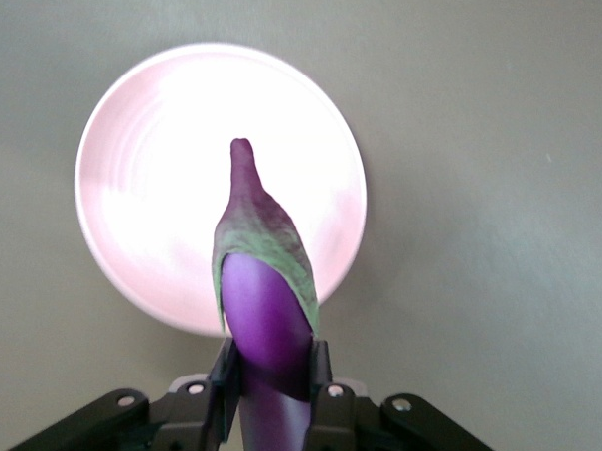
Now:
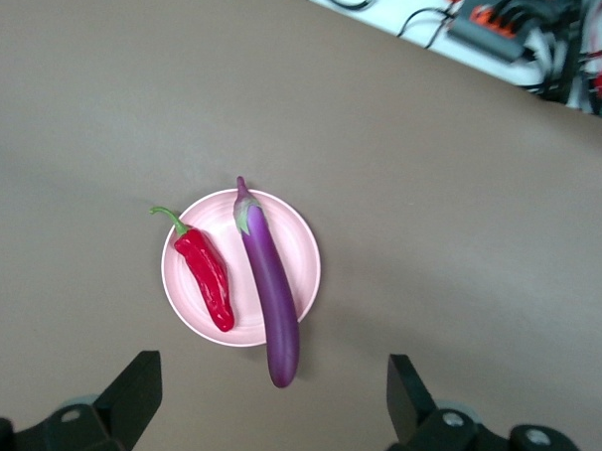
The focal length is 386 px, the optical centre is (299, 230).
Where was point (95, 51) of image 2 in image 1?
out of view
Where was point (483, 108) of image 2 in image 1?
out of view
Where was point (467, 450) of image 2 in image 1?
on the gripper
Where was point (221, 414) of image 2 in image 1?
hidden
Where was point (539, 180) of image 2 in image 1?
out of view
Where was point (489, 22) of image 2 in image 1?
out of view
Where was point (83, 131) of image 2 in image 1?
out of view
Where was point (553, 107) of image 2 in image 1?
out of view
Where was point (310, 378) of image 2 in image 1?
hidden
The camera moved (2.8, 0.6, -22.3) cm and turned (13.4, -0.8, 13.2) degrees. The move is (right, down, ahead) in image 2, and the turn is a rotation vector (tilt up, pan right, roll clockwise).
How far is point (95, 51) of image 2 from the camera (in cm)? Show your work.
Match in image 1: out of view, so can't triangulate
Estimated depth ≈ 50.0 cm
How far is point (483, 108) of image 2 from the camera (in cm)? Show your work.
Match in image 1: out of view, so can't triangulate
Estimated depth ≈ 49.6 cm
